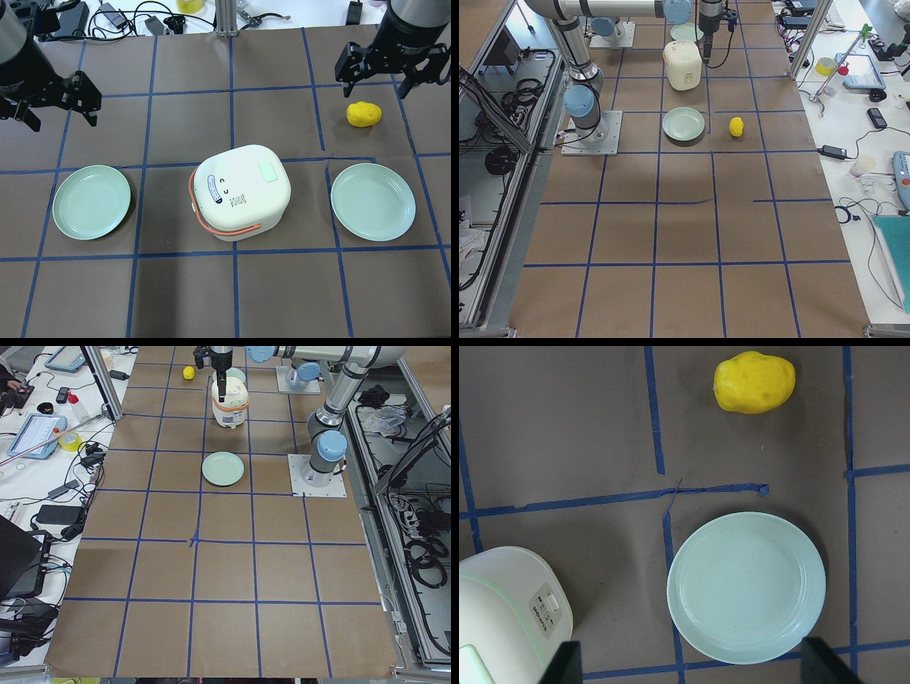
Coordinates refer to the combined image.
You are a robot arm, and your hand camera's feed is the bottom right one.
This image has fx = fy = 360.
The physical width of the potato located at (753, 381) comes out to 9 centimetres.
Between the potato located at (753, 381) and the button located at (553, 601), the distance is 32 centimetres.
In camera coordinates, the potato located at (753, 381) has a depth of 38 centimetres.
